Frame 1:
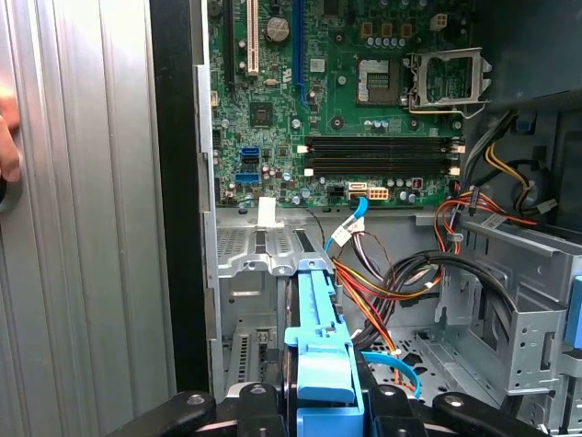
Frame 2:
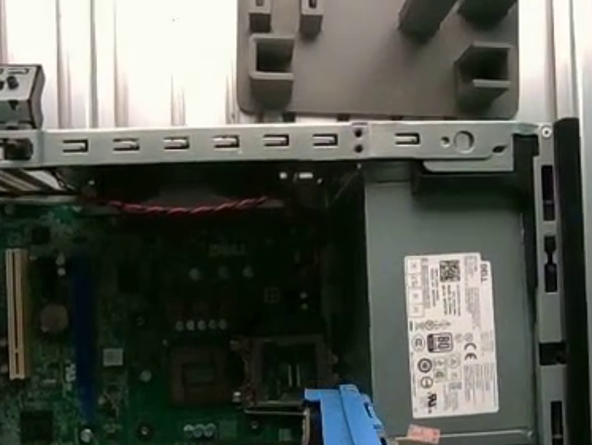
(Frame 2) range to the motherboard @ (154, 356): 42.1 centimeters
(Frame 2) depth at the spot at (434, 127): 29.1 centimeters
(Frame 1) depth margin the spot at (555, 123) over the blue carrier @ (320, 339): 23.3 centimeters
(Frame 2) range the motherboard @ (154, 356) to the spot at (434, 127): 24.5 centimeters
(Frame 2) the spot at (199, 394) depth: 41.9 centimeters
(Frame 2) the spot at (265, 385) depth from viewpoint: 41.9 centimeters
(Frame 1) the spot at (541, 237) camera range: 31.6 centimeters
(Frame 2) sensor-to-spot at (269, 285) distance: 42.9 centimeters
